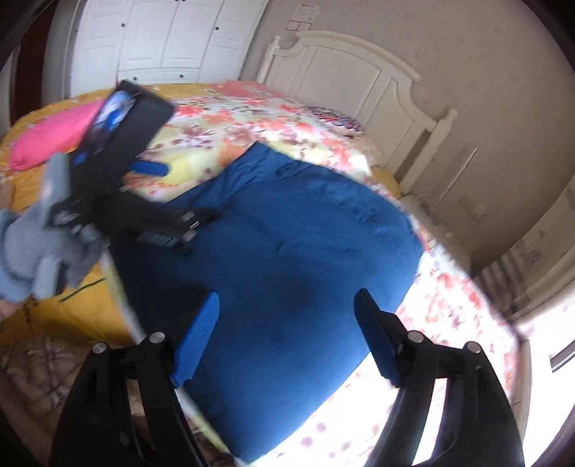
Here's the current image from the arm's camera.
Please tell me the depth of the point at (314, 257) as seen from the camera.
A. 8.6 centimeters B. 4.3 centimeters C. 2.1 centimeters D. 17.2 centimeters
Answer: D
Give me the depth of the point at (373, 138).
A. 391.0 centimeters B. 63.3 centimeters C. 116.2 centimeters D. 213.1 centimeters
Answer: C
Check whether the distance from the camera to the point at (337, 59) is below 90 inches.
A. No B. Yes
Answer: B
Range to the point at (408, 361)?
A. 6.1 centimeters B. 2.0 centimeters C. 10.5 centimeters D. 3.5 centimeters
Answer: A
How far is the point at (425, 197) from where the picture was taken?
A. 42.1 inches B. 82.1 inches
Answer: A
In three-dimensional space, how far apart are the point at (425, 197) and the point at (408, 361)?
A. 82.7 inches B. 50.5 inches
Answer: B
